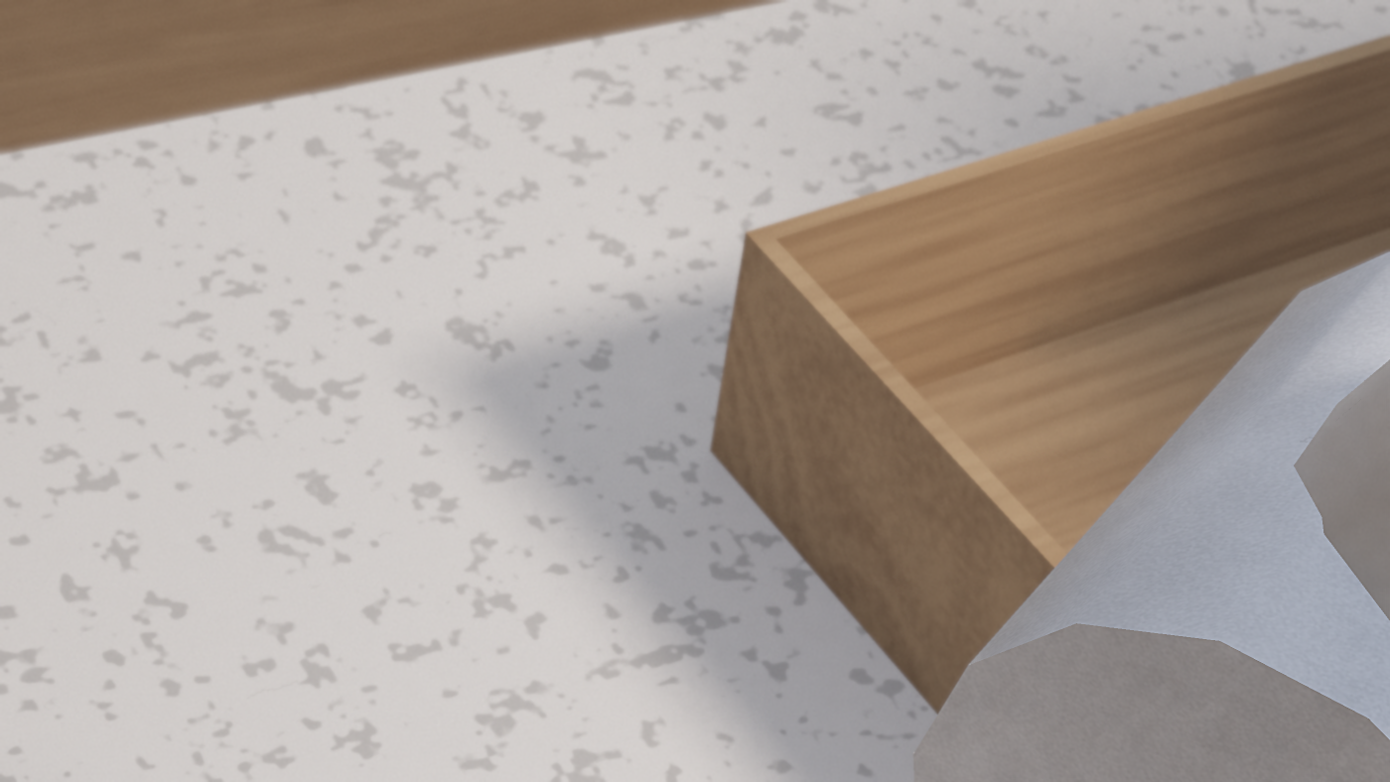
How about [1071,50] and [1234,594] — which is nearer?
[1234,594]

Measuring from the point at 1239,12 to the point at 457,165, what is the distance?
0.682ft

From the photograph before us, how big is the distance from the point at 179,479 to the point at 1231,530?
1.111 ft

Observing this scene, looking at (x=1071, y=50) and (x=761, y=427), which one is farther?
(x=1071, y=50)

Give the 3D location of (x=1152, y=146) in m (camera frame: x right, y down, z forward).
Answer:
(0.097, -0.052, 0.850)

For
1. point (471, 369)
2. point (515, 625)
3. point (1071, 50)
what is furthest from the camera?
point (1071, 50)

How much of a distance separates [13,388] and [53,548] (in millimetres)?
48

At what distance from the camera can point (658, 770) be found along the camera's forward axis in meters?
0.769

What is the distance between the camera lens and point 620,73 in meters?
0.935

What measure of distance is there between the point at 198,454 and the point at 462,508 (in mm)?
55

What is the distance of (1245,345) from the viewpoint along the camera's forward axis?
882 mm

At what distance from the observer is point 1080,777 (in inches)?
20.79

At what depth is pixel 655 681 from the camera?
0.787 metres

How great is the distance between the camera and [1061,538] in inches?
32.59

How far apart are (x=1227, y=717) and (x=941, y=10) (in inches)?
18.91

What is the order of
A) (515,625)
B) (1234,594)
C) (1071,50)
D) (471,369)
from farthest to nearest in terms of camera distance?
1. (1071,50)
2. (471,369)
3. (515,625)
4. (1234,594)

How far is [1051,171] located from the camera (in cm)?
83.6

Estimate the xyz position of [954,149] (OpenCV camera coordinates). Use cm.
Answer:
(6.0, -5.6, 92.8)

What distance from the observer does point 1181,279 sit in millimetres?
887

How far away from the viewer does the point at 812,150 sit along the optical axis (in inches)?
36.28

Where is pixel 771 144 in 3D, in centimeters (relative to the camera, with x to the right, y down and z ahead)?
(1.8, -5.7, 92.1)

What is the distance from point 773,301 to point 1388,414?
293mm
